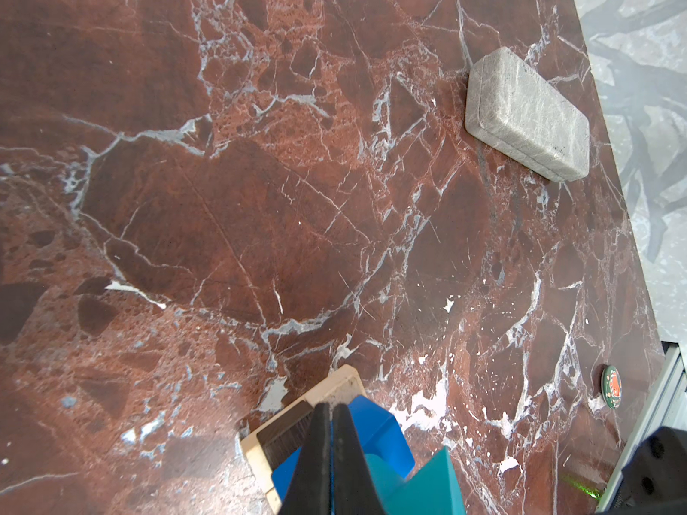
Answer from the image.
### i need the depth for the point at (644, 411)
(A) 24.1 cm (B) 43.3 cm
(B) 43.3 cm

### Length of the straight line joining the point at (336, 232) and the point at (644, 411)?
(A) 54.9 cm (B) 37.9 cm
(A) 54.9 cm

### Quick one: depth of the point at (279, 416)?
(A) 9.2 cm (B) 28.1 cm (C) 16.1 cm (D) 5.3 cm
(C) 16.1 cm

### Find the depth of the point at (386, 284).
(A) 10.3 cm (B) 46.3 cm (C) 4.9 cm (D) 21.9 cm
(D) 21.9 cm

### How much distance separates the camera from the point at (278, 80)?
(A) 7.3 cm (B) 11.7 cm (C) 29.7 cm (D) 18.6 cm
(D) 18.6 cm

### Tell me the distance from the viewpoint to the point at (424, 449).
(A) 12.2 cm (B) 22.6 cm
(B) 22.6 cm

